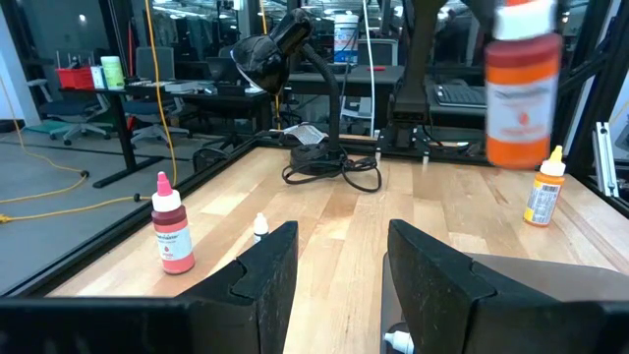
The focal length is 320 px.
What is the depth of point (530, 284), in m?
0.357
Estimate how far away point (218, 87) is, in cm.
213.3
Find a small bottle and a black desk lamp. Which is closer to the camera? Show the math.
Small bottle: pixel (169, 219), depth: about 34.0 cm
Black desk lamp: pixel (260, 52), depth: about 61.0 cm
Comparison: 34.0 < 61.0
Closer: small bottle
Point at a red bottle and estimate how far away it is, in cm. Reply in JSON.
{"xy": [523, 58], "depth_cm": 18.0}
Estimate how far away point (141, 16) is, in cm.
352.4
